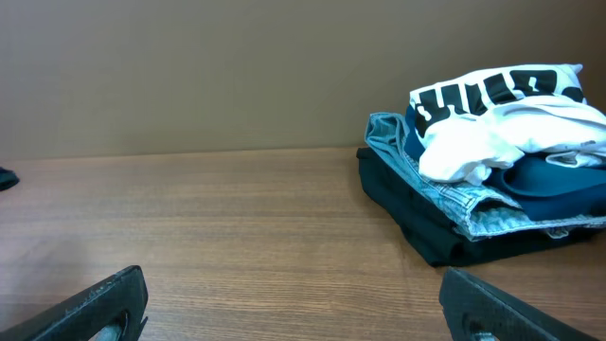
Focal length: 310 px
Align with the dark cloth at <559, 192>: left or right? Right.
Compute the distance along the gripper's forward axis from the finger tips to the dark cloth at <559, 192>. 0.173 metres.
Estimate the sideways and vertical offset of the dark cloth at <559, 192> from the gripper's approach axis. Right by 0.235 metres / down by 0.063 metres.
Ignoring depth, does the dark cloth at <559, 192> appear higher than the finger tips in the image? Yes.
